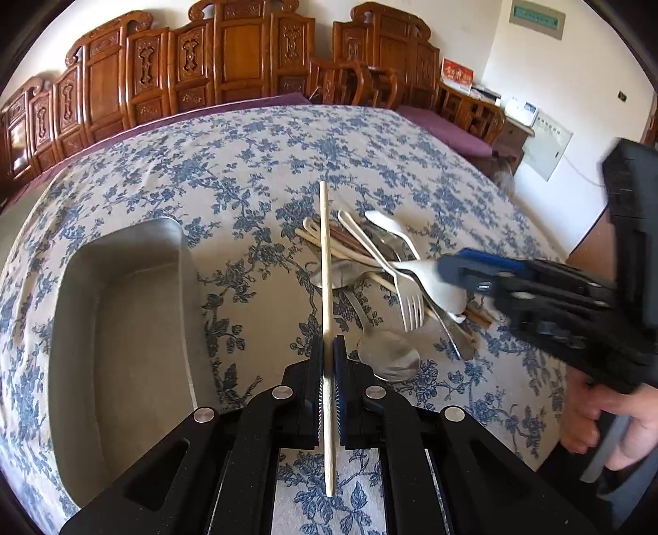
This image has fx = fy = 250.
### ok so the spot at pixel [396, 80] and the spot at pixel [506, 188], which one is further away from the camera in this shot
the spot at pixel [506, 188]

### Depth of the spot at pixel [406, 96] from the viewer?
114.7 cm

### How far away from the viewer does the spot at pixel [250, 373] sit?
16.4 cm

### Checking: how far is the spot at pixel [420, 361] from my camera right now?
18.2 cm

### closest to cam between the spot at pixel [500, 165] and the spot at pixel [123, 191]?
the spot at pixel [123, 191]

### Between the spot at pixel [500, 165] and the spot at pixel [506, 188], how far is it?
17.0 cm

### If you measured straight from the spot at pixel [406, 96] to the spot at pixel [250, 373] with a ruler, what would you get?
159.3 cm

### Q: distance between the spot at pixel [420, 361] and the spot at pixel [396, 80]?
86.7 cm

